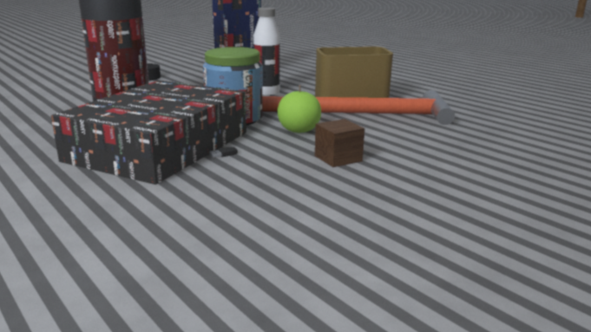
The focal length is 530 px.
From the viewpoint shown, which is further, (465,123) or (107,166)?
(465,123)

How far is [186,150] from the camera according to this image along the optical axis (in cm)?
63.6

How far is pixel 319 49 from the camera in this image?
3.022ft

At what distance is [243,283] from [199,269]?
0.144ft

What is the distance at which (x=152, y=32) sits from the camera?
1.68 m

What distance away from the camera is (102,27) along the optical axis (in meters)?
0.74

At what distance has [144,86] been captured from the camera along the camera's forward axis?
30.15 inches

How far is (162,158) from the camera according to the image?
0.60 meters

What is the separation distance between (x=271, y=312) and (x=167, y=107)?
35.9 centimetres

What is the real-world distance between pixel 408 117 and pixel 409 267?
17.29 inches

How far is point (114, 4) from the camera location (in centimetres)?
73.0

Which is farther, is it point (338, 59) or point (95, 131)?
point (338, 59)

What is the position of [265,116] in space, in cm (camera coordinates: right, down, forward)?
(-4.7, -7.9, 84.5)

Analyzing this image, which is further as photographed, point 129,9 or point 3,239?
point 129,9

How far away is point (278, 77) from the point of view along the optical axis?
971mm

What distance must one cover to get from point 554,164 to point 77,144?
0.59 metres

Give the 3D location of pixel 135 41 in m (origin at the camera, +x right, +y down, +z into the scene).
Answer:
(-0.234, -0.184, 0.767)
